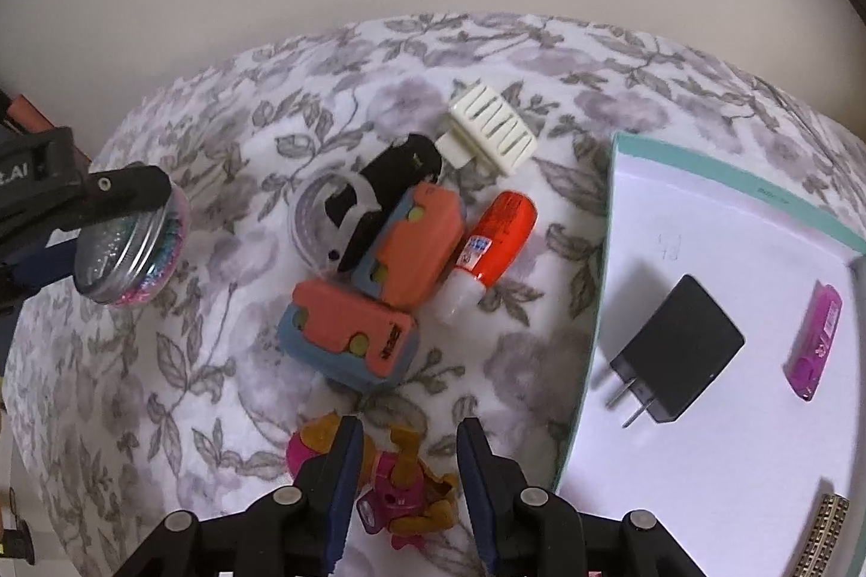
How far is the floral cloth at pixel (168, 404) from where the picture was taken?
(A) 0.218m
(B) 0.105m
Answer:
(A) 0.218m
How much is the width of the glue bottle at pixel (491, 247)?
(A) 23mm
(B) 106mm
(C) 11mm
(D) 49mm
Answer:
(A) 23mm
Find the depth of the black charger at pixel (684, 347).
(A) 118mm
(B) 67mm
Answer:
(A) 118mm
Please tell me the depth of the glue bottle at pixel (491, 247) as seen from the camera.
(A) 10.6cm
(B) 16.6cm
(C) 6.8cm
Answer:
(B) 16.6cm
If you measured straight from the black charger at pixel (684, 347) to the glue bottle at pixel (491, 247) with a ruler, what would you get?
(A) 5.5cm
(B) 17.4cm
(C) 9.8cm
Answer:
(C) 9.8cm
